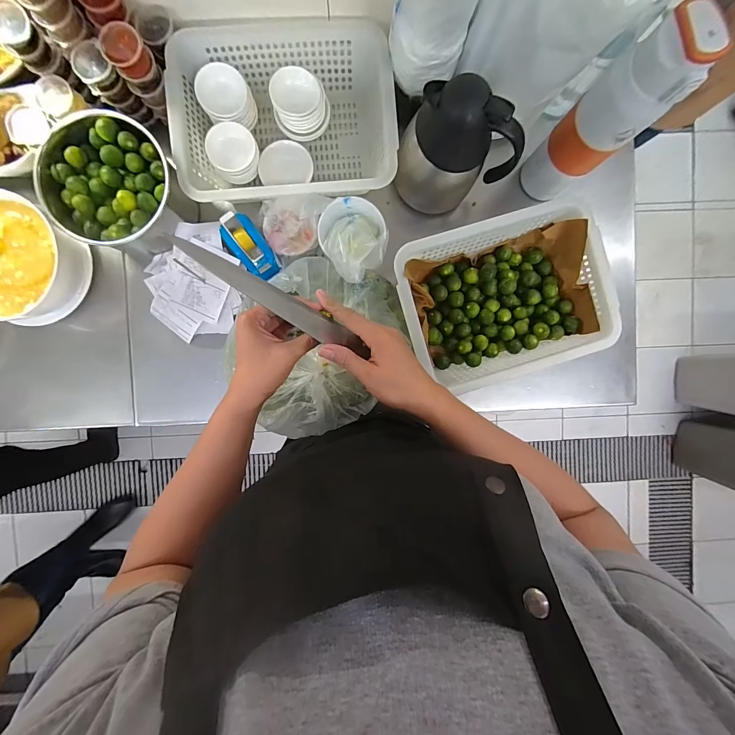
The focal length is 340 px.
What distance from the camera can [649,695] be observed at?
0.556ft

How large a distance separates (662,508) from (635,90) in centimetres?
185.6

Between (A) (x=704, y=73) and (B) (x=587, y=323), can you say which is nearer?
(A) (x=704, y=73)

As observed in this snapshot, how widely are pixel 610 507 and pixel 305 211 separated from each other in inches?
69.94

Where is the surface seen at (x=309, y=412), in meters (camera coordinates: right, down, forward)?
(-0.085, 0.066, 0.484)

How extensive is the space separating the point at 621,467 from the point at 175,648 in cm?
192.3

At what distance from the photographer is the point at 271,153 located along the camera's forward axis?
52.8cm

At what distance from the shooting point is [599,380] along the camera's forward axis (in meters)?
0.620

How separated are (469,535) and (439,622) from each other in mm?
57

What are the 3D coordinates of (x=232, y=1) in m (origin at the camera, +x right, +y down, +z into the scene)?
(-0.191, -0.517, 0.472)

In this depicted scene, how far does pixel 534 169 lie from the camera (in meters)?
0.574

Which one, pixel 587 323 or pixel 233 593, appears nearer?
pixel 233 593

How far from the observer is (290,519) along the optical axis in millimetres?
244

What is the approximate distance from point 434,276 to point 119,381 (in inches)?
24.11

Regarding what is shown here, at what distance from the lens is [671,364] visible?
1543 mm

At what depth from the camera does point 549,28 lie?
0.346m

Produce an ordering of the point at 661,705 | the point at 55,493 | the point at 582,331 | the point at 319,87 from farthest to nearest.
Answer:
the point at 55,493 → the point at 582,331 → the point at 319,87 → the point at 661,705

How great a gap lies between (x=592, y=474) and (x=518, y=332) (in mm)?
1434

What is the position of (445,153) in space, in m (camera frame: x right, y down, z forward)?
(0.108, -0.298, 0.467)

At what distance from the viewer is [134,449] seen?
1.479 metres

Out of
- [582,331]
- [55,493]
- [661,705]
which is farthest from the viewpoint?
[55,493]

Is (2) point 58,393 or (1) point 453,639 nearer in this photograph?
(1) point 453,639

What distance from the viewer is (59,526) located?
1.537 metres
